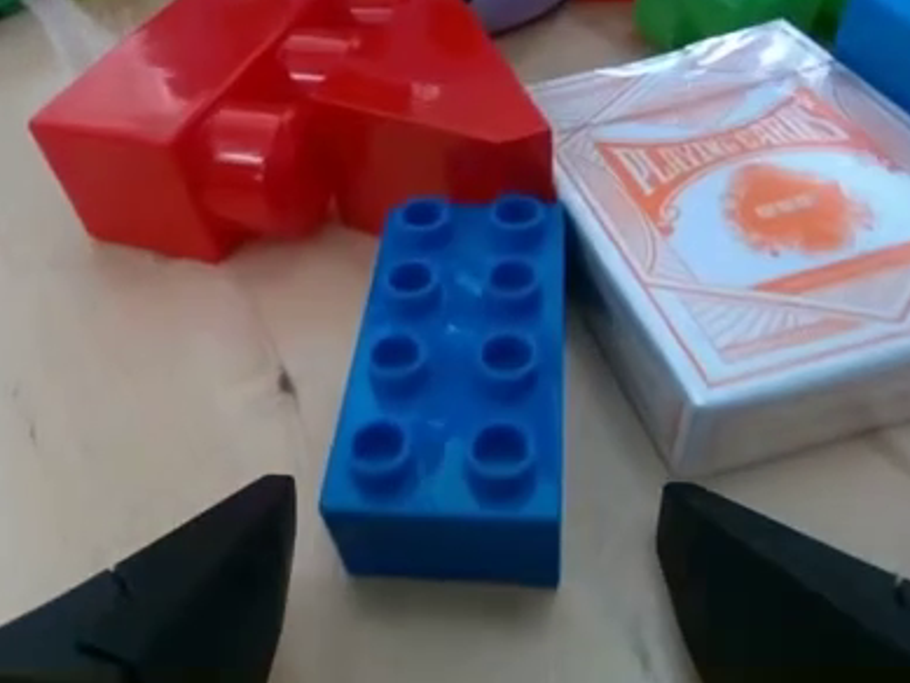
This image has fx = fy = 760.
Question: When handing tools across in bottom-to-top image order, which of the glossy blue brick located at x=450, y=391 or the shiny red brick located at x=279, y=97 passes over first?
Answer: The glossy blue brick

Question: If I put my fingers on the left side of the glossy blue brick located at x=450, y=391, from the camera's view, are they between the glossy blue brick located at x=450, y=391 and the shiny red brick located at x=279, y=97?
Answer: Yes

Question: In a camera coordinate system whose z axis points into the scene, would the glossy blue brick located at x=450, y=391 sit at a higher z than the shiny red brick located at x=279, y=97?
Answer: No

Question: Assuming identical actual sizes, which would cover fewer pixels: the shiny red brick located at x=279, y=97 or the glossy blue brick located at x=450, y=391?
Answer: The shiny red brick

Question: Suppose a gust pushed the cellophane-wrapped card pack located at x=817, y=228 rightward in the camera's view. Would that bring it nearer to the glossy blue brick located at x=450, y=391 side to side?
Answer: No

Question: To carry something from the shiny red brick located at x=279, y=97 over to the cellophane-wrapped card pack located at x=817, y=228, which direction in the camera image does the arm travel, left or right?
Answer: Right

